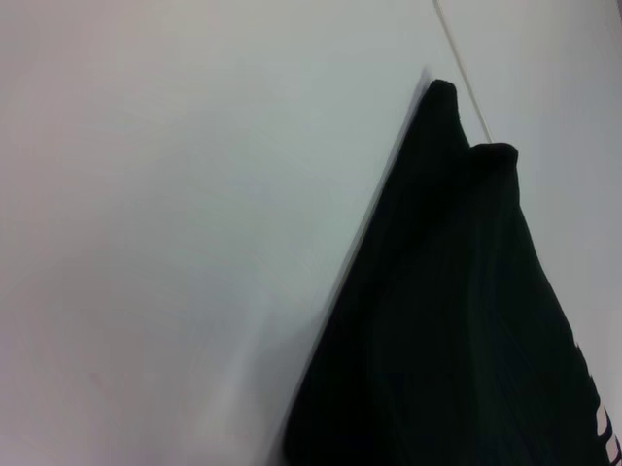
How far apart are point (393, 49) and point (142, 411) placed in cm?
19.4

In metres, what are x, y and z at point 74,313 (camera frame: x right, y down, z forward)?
(-0.051, 0.017, 0.131)

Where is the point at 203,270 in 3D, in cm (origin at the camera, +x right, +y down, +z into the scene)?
(-2.8, 0.9, 16.3)

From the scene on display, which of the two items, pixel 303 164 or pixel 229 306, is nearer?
pixel 229 306

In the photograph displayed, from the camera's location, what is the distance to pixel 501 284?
31.4 centimetres

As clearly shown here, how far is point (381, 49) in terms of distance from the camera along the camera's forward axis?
25.8 cm

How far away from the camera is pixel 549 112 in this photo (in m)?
0.47

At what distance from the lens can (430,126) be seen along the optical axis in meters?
0.28

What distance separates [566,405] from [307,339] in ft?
0.82

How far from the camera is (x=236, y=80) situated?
181 millimetres

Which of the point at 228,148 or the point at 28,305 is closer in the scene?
the point at 28,305

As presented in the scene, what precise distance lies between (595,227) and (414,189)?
0.38m

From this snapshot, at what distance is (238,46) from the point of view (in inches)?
7.24

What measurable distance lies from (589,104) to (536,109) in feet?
0.63

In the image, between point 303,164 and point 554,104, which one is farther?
point 554,104

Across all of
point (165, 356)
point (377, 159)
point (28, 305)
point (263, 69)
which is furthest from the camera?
point (377, 159)

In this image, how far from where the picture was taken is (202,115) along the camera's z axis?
0.553ft

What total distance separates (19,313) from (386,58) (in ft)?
0.63

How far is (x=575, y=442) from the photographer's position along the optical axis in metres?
0.39

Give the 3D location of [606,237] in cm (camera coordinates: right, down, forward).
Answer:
(30.5, 0.1, 60.3)

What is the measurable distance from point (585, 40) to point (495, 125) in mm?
328

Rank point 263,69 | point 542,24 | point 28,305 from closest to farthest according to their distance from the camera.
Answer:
point 28,305 < point 263,69 < point 542,24

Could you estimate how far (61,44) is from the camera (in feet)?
0.44
